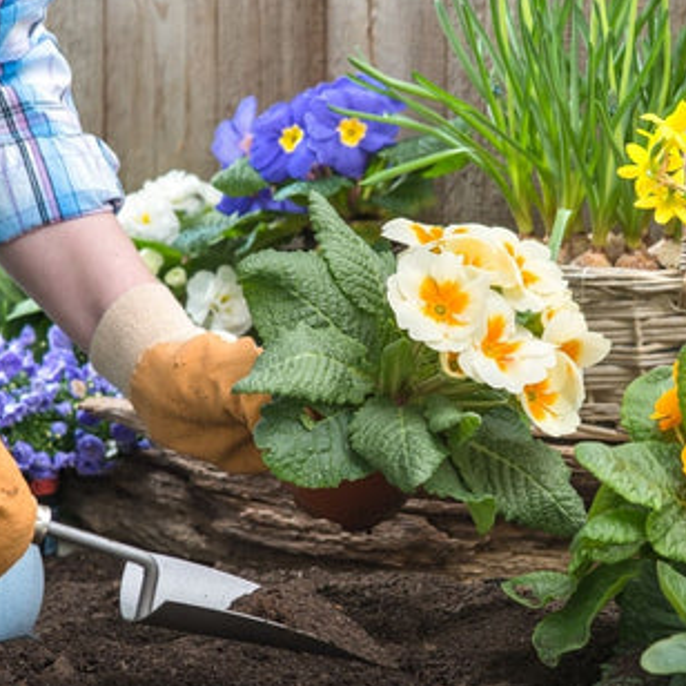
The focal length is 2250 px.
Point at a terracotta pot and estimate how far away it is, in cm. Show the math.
Pixel: (353, 502)
Edge pixels: (295, 502), (406, 500)
Size in pixels = √((406 − 295)² + (502 − 500)²) = 111 px
True size ≈ 7.3 cm
Distance = focal length × true size / size in pixels = 2250 × 7.3 / 111 = 148.0 cm
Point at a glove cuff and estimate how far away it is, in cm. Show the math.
Pixel: (136, 330)
Edge pixels: (96, 368), (174, 297)
Size in pixels = √((174 − 96)² + (368 − 297)²) = 105 px
True size ≈ 7.3 cm
Distance = focal length × true size / size in pixels = 2250 × 7.3 / 105 = 156.4 cm
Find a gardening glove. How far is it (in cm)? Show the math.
Pixel: (181, 377)
Edge pixels: (112, 304), (263, 468)
Size in pixels = √((263 − 112)² + (468 − 304)²) = 223 px
True size ≈ 15.2 cm
Distance = focal length × true size / size in pixels = 2250 × 15.2 / 223 = 153.4 cm
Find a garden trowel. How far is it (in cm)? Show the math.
Pixel: (190, 595)
Edge pixels: (34, 528), (381, 662)
Size in pixels = √((381 − 34)² + (662 − 528)²) = 372 px
True size ≈ 24.3 cm
Distance = focal length × true size / size in pixels = 2250 × 24.3 / 372 = 147.0 cm
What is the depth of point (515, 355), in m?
1.353
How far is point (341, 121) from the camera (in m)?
2.152
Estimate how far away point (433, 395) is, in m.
1.398
